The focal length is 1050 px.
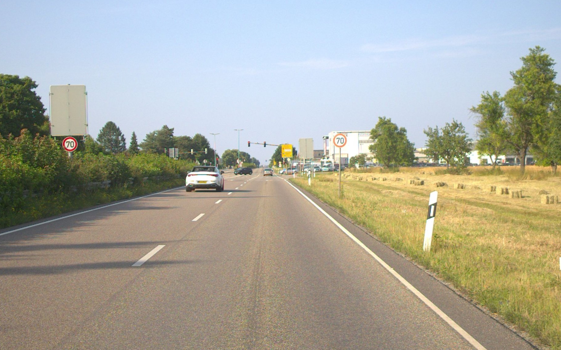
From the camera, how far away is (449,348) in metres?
8.65

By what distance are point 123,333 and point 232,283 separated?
12.5ft

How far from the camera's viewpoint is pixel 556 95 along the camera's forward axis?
260 ft

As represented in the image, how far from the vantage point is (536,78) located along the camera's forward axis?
7646 cm

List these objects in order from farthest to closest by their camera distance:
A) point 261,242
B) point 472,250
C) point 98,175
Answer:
point 98,175 > point 261,242 > point 472,250

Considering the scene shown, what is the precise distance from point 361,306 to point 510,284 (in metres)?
2.50

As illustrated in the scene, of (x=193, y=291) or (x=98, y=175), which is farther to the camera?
(x=98, y=175)

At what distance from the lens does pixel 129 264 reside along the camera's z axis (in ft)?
50.3

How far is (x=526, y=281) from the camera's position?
1307cm

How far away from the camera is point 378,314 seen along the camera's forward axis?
34.9ft

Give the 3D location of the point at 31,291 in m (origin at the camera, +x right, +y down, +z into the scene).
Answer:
(-2.89, 1.35, 12.16)

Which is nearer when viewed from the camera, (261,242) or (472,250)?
(472,250)

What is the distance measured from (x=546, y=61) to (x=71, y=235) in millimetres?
62675

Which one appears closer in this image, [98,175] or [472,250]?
[472,250]

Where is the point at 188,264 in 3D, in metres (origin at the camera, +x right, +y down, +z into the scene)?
(-1.35, 1.31, 15.42)

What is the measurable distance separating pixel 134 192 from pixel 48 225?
18795mm

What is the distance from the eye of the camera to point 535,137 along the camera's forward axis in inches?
3140

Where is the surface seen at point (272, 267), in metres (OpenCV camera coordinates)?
(-0.12, 1.33, 15.20)

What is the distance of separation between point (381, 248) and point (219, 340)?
9857mm

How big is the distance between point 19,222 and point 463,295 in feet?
48.2

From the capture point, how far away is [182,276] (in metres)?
13.9

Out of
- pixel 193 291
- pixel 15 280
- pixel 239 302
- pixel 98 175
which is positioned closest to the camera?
pixel 239 302

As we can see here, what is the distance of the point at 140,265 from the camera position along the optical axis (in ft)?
50.5
